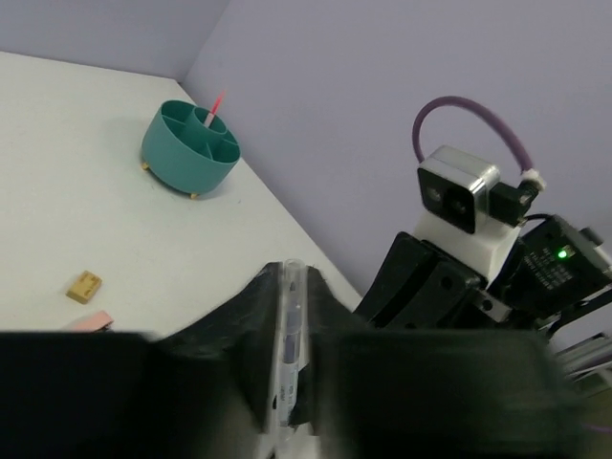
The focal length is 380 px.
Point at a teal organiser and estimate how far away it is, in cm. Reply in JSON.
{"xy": [187, 155], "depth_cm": 55.9}
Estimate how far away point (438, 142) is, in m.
0.70
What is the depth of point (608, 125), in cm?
58.2
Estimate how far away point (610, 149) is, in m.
0.59
